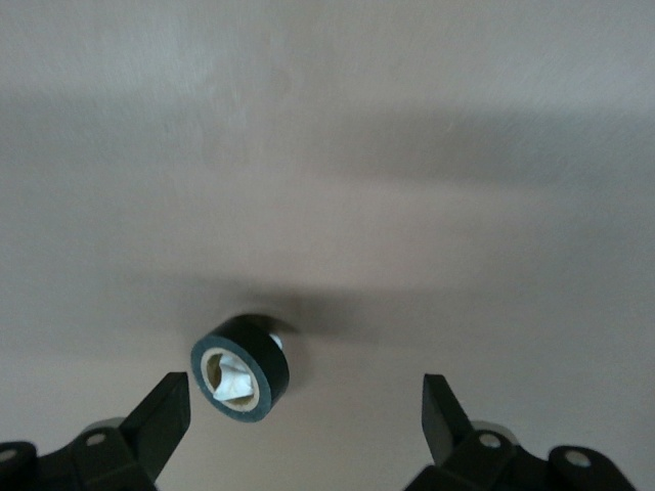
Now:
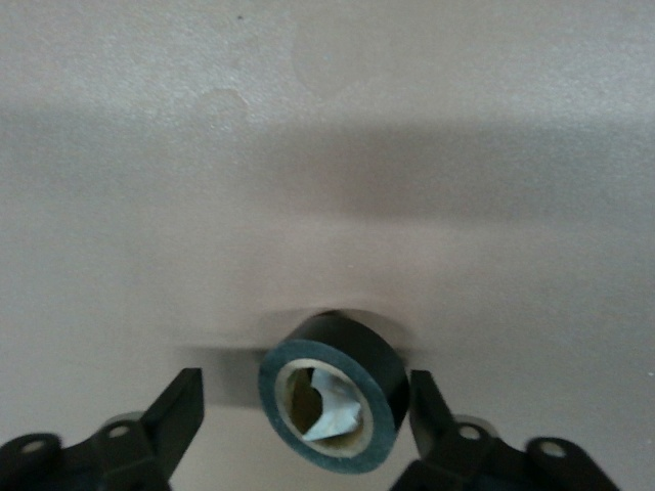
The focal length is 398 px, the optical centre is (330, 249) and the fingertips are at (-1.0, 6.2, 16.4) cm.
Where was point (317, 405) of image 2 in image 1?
[219, 375]
